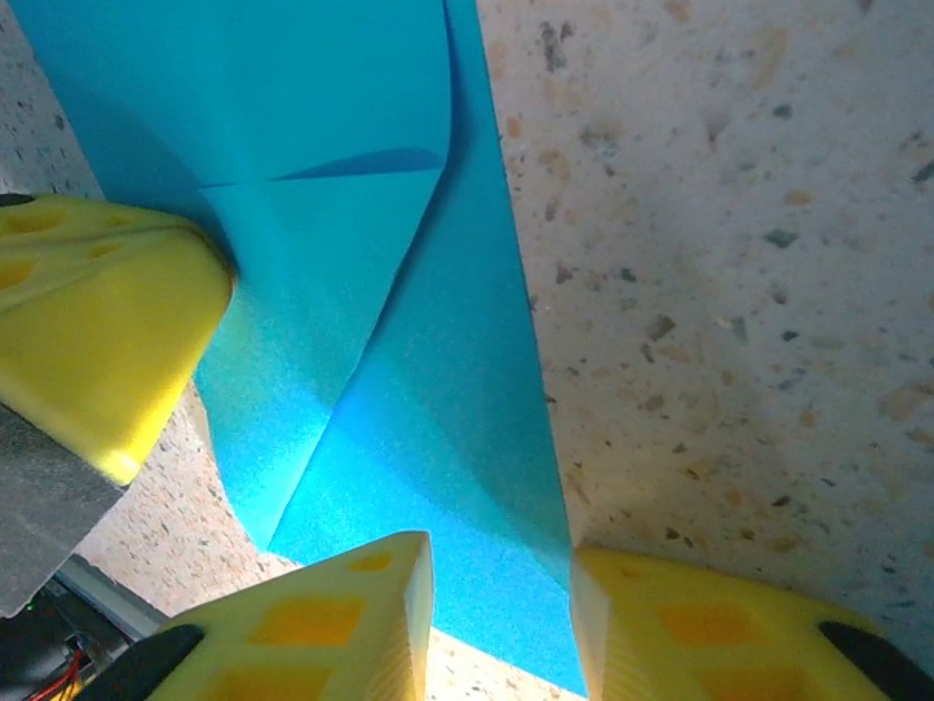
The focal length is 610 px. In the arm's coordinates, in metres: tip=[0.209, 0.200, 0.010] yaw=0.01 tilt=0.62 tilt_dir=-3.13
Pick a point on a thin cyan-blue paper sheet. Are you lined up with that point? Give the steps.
Thin cyan-blue paper sheet: at (302, 111)
Where the gripper would land, going straight down: (519, 545)
Offset right in the image: about -0.034 m
Offset up in the image: about 0.063 m
Image right, in the arm's axes = (cos(yaw), sin(yaw)) = (cos(0.01), sin(0.01)) = (1.000, 0.010)
Image up, in the arm's axes = (-sin(yaw), cos(yaw)) = (-0.010, 1.000)
Move = offset right * image right + offset up * image up = -0.034 * (1.000, 0.010) + 0.063 * (-0.010, 1.000) = (-0.035, 0.063) m
New position = tip + move = (0.209, 0.200) + (-0.035, 0.063) = (0.174, 0.263) m
Length of the move = sqrt((-0.035)^2 + 0.063^2) = 0.072 m
Lined up (within 0.02 m)? 0.072 >= 0.02, so no
